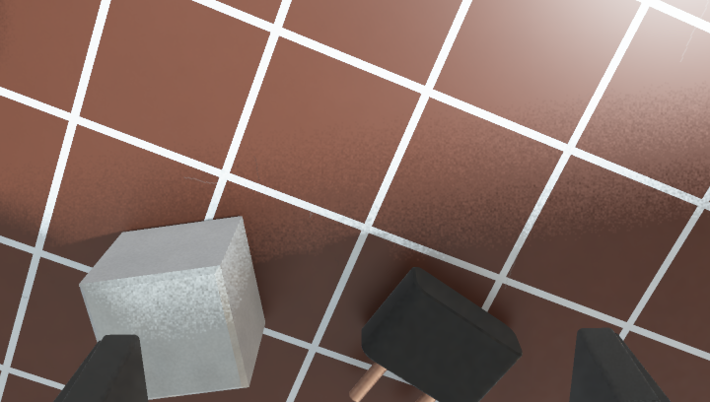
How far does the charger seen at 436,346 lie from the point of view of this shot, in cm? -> 19.9
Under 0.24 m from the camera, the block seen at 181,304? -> yep
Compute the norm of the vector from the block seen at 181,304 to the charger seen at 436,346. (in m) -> 0.074
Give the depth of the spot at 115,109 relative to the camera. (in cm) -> 19.2
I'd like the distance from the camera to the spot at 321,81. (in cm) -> 18.9
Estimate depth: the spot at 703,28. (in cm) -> 18.3
